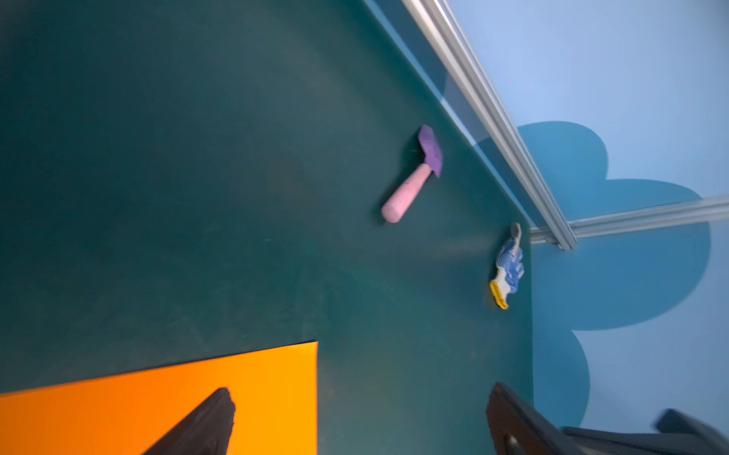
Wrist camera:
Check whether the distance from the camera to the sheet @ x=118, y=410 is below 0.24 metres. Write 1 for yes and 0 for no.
1
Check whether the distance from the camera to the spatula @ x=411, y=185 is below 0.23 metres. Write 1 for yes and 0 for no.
0
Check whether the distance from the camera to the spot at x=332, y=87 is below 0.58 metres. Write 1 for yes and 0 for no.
1
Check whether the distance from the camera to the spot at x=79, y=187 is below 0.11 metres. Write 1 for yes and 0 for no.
0
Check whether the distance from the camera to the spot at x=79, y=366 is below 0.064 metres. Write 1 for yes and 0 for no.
0
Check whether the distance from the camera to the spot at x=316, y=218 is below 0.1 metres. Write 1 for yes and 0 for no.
0
